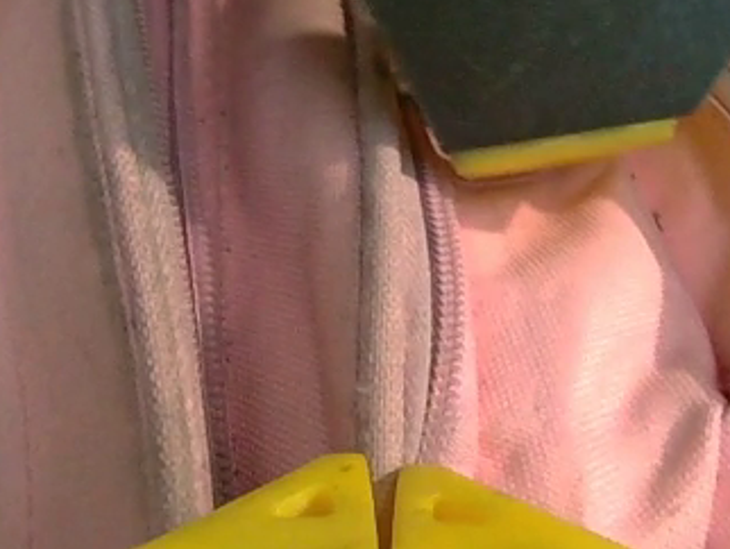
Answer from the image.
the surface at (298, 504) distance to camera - 3in
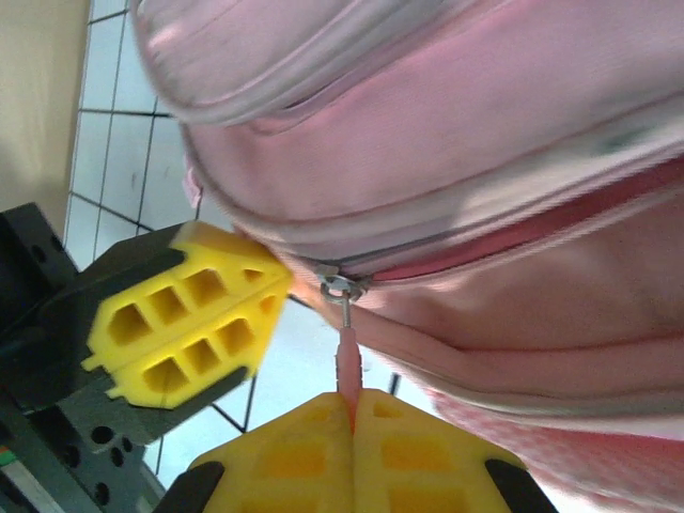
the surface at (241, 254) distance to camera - 5in
